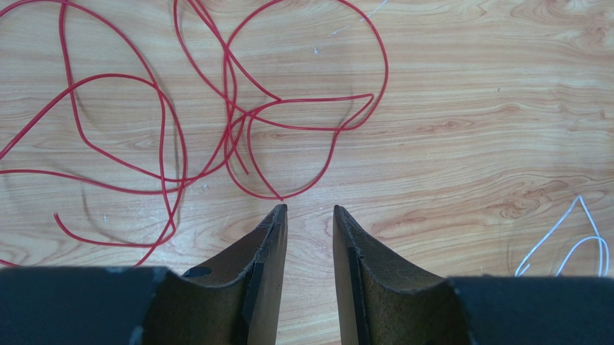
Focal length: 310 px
- What's the camera depth reading for the point at [361, 73]?
- About 9.2 inches
- Depth comparison between the point at [160, 116] and the point at [466, 125]: which is farther?
- The point at [466, 125]
- Along the optical axis, what's the offset from the point at [60, 106] to the point at [437, 266]?
- About 3.3 inches
- Which is the more faraway one, the point at [303, 129] or the point at [510, 141]?
- The point at [510, 141]
